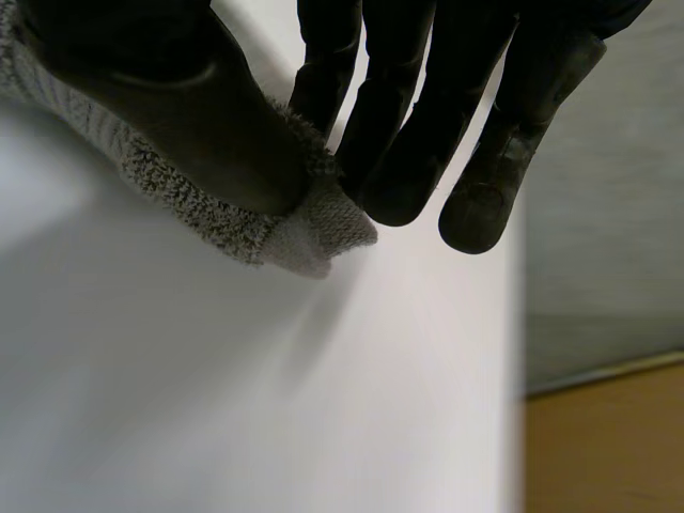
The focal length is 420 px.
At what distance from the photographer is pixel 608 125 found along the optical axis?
60.7 cm

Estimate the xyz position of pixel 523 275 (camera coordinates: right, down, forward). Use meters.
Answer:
(0.359, 0.043, 0.814)

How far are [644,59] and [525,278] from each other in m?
0.409

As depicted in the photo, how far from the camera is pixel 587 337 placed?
0.855 metres

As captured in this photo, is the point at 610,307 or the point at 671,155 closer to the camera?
the point at 671,155

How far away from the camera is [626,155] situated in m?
0.623

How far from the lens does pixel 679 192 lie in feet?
2.066

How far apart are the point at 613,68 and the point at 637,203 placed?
0.721 ft

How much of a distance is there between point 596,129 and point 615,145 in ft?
0.124

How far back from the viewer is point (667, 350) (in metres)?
0.806

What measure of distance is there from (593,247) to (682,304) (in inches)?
7.51

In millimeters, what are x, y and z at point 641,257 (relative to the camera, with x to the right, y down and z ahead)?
(517, 7, 710)

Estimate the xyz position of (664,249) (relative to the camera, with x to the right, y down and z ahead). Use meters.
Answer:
(0.539, -0.006, 0.689)

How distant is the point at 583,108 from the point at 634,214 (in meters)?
0.202

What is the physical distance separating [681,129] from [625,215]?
0.147 metres

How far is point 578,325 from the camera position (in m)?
0.843

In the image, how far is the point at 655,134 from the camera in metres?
0.594

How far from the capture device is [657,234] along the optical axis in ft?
2.225

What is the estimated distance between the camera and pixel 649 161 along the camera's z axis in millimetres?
618

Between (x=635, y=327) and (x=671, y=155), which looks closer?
(x=671, y=155)
